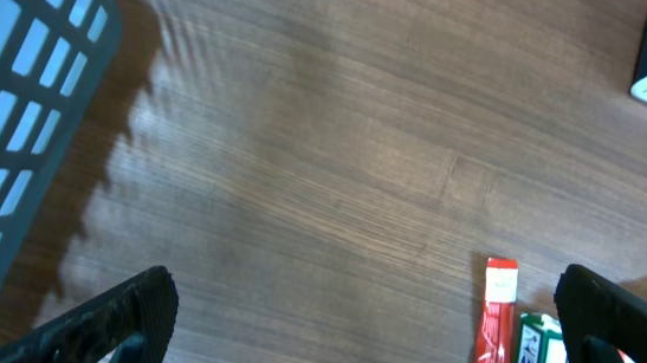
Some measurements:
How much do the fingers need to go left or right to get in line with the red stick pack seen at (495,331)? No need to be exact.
10 centimeters to the right
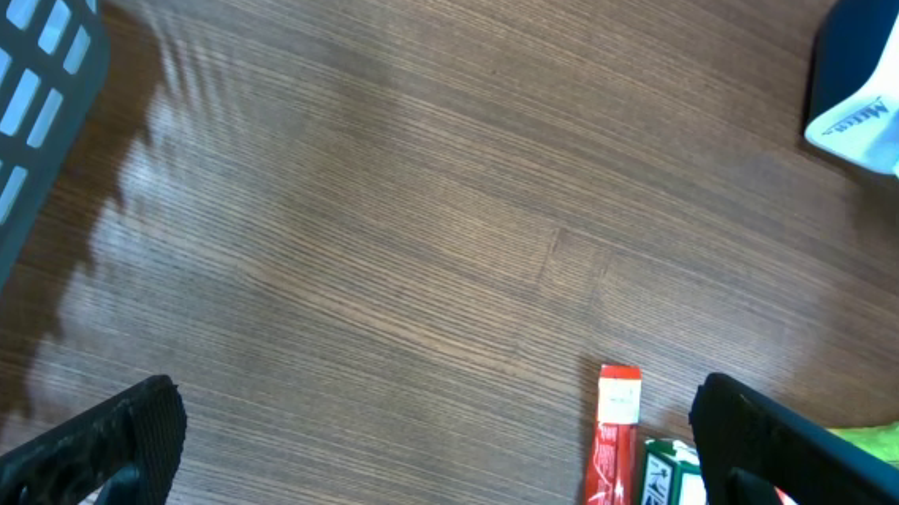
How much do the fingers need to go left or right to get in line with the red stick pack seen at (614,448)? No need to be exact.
10 centimeters to the right
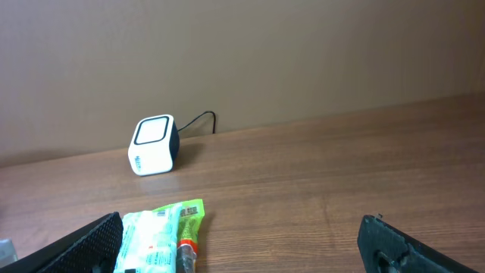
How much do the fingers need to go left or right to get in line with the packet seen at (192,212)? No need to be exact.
7 centimeters to the left
